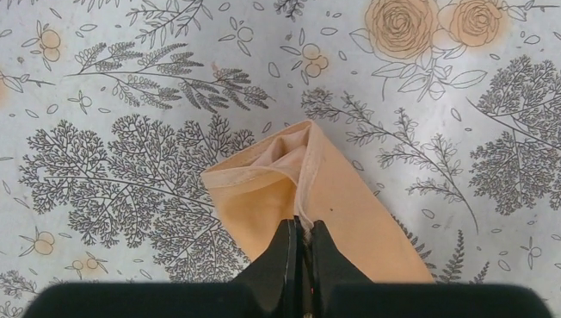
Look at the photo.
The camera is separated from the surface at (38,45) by 21.5 cm.
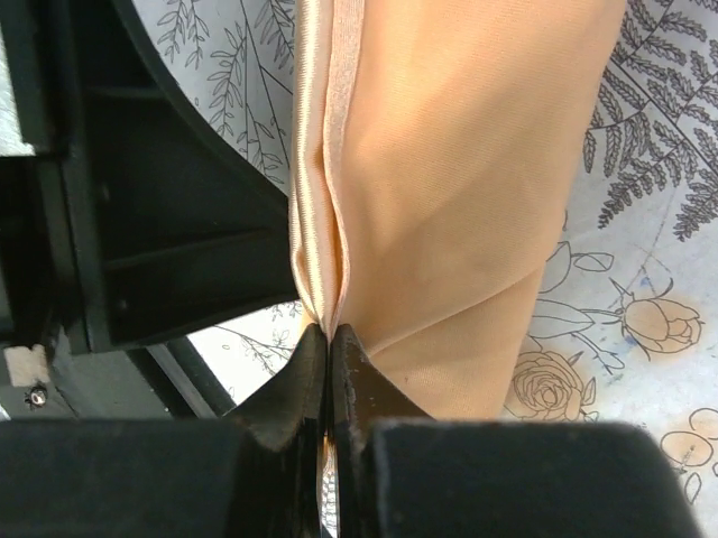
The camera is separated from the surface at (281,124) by 16.9 cm.
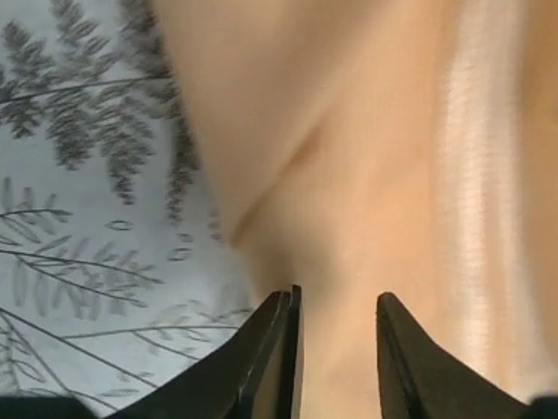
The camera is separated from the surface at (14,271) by 14.0 cm.
